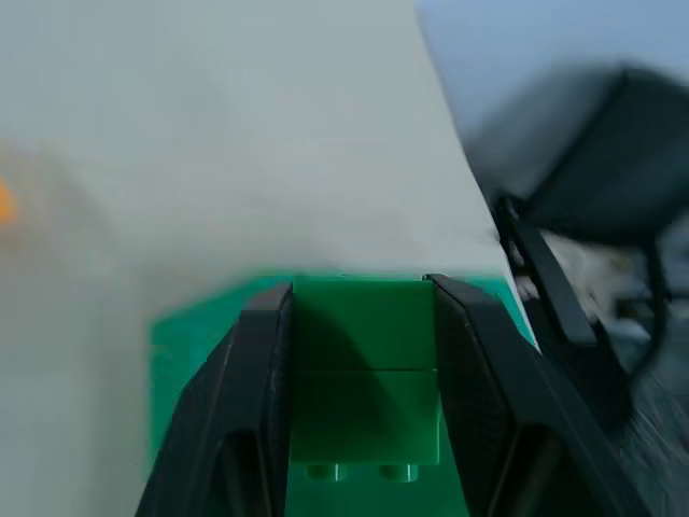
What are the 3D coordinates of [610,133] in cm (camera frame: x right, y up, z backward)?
(51.3, 23.6, -79.3)

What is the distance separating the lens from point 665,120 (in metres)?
0.803

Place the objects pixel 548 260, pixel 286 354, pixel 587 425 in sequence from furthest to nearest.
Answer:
1. pixel 548 260
2. pixel 286 354
3. pixel 587 425

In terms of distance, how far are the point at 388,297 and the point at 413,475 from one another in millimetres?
39

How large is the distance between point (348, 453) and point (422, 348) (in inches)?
1.07

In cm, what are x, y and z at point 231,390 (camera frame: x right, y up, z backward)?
(-1.5, -1.9, -6.1)

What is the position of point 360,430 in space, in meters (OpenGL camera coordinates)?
(0.004, -0.036, -0.089)

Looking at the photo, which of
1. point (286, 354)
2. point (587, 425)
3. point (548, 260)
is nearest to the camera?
point (587, 425)

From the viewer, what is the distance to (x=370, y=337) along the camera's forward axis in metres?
0.090

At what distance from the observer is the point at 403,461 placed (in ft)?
0.294

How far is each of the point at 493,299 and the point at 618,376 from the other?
36.53 inches

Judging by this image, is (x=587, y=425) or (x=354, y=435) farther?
(x=354, y=435)

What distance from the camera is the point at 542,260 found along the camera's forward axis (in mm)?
740

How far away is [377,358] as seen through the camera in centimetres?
8.9

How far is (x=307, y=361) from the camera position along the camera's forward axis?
0.292ft

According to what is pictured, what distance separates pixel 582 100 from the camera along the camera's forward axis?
0.804 m

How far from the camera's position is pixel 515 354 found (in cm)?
6.4

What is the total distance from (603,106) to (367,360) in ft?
2.958

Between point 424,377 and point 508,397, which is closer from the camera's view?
point 508,397

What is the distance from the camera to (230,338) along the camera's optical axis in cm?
7.0
